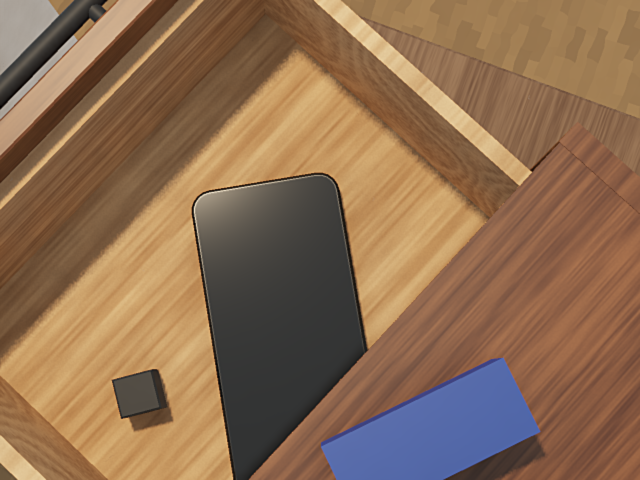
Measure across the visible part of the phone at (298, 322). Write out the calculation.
Real span ≈ 7.5 cm
Opposite edges: (211, 337), (360, 313)
Apparent span = sqrt((360 - 211)^2 + (337 - 313)^2) = 151 px
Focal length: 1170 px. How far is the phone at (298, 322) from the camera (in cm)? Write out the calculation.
Depth = focal length * real span / apparent span = 1170 * 7.5 / 151 = 58.1 cm
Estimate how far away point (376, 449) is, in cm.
42.6
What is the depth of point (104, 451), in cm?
58.5
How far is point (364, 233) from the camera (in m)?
0.598
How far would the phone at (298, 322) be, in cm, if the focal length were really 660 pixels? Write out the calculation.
Depth = focal length * real span / apparent span = 660 * 7.5 / 151 = 32.8 cm
